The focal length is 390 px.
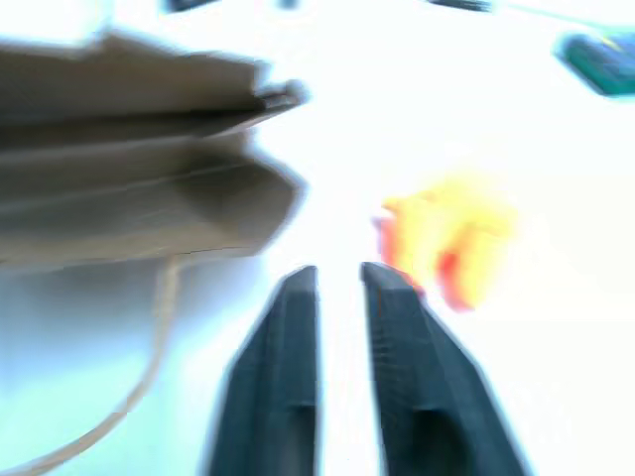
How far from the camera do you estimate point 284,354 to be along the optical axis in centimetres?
6.6

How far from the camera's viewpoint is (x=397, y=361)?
66mm

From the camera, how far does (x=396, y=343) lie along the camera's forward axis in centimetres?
6.8

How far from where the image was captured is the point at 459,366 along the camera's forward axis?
6.5 centimetres

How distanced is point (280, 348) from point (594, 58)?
1.929 ft

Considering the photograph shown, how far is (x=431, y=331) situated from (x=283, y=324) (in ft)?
0.088

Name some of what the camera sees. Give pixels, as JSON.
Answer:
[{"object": "orange toy", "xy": [450, 243]}]

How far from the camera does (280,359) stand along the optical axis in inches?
2.59

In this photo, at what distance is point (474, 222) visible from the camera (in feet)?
0.811

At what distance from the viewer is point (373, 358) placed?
7.1 cm

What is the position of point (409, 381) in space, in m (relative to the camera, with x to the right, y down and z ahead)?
(0.016, 0.023, 0.063)

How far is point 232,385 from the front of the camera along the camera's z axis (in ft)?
0.211

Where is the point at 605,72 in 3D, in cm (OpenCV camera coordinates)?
(35.0, -19.7, 46.3)
